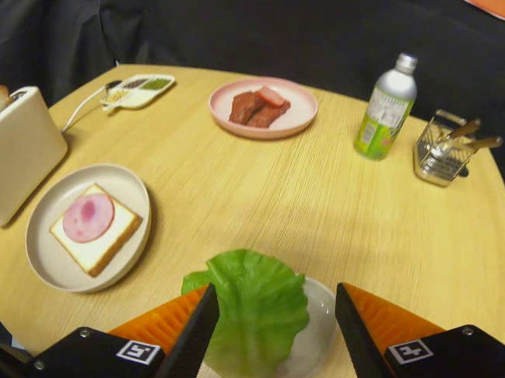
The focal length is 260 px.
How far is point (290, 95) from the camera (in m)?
0.51
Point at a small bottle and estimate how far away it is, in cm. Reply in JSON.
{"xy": [395, 89], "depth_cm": 29.6}
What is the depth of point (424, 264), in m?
0.27
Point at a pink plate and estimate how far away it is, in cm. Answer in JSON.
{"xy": [292, 123], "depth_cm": 44.3}
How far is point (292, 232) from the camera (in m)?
0.30
